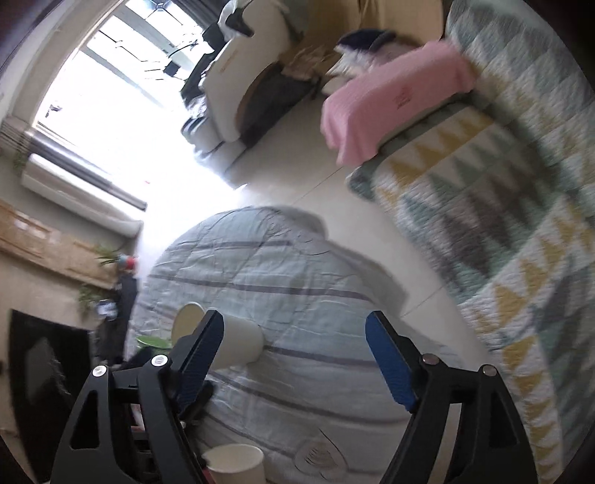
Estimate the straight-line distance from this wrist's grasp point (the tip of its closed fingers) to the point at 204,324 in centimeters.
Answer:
5.3

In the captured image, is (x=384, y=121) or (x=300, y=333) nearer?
(x=300, y=333)

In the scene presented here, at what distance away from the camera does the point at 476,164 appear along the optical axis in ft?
1.570

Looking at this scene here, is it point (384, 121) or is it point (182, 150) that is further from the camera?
point (182, 150)

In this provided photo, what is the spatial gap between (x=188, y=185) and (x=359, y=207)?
65.39 inches

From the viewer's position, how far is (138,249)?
213.6 centimetres

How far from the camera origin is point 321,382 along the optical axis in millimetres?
207

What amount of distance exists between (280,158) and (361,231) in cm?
79.6

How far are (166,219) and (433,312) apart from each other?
2243mm

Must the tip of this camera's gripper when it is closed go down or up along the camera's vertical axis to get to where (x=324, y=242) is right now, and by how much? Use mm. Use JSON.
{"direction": "up", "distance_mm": 53}

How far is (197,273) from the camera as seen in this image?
345mm

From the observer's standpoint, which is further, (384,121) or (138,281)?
(138,281)

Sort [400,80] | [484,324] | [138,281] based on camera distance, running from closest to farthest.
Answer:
[484,324], [400,80], [138,281]

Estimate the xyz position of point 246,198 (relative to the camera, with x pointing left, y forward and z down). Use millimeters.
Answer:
(305, 1454, -370)

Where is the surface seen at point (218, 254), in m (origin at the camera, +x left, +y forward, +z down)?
(0.111, 0.331, -0.001)

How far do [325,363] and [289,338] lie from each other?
50mm

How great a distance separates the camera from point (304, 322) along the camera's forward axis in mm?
238

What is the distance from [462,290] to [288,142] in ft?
4.585

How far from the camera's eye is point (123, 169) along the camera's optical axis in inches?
88.29

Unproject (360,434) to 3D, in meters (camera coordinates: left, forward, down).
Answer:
(-0.066, 0.168, 0.177)

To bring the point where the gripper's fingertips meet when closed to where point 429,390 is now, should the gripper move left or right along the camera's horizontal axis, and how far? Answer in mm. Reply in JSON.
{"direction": "right", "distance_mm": 45}

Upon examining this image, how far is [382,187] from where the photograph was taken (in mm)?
643

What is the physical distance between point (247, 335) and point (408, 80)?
2.507 ft

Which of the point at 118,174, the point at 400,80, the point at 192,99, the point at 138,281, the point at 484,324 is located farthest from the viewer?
the point at 118,174

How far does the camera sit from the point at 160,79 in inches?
63.01

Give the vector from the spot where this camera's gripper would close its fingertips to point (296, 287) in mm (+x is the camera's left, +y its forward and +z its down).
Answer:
(-3, 126, 0)

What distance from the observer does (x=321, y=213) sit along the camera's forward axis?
1131mm
